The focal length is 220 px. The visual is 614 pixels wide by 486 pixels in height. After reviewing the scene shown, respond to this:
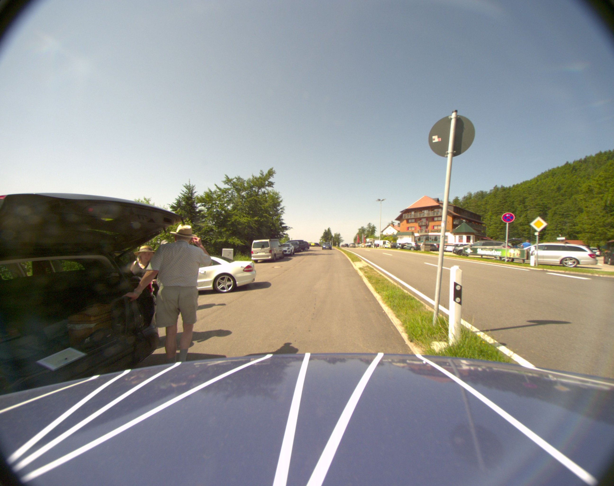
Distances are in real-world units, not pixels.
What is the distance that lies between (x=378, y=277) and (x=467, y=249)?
12.8 m

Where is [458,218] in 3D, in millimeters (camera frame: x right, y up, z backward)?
(49221, 8753, -70848)

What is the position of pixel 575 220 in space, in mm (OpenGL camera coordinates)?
(64595, 5986, -52040)

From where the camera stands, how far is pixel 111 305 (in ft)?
7.74

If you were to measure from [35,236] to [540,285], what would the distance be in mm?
11804

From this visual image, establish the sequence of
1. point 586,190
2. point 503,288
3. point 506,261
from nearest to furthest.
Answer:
1. point 503,288
2. point 506,261
3. point 586,190

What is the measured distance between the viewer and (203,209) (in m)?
25.5

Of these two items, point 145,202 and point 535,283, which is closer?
point 535,283

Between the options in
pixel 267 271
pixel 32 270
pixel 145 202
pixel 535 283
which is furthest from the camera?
pixel 145 202

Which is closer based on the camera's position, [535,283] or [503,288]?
[503,288]

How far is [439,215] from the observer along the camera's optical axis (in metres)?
74.7

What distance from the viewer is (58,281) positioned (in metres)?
2.35

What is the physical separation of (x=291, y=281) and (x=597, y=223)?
66332 millimetres

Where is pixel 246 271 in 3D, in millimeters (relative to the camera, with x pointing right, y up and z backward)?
(-2137, -882, -7447)

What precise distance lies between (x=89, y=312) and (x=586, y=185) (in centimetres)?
8310

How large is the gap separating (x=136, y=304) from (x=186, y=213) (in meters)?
22.0

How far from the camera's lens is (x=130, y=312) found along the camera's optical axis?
214cm

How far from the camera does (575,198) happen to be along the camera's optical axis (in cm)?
5169

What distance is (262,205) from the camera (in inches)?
910

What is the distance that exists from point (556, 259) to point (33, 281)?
2125 cm

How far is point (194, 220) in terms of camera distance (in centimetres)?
2116

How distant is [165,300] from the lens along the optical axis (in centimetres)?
237

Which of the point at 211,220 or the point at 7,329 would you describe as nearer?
the point at 7,329
